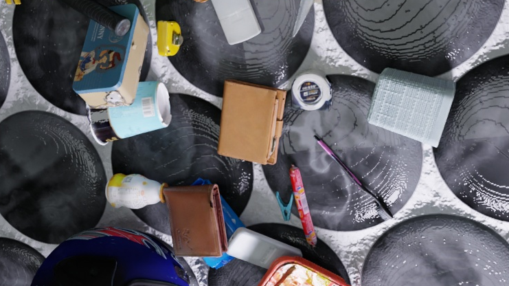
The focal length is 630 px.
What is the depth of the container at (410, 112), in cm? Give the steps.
Edge pixels: (373, 91), (448, 115)
Actual size ≈ 11.9 cm
Apparent size = sqrt((448 - 373)^2 + (115 - 91)^2) = 79 px
Distance = focal length * actual size / apparent size = 630 * 11.9 / 79 = 94.9 cm
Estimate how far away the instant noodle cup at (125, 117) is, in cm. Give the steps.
Edge pixels: (90, 123), (170, 101)
Actual size ≈ 14.1 cm
Apparent size = sqrt((170 - 90)^2 + (123 - 101)^2) = 83 px
Distance = focal length * actual size / apparent size = 630 * 14.1 / 83 = 107.0 cm
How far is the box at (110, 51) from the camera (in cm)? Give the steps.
Edge pixels: (125, 4), (99, 108)
Actual size ≈ 17.5 cm
Apparent size = sqrt((125 - 99)^2 + (108 - 4)^2) = 107 px
Distance = focal length * actual size / apparent size = 630 * 17.5 / 107 = 103.0 cm
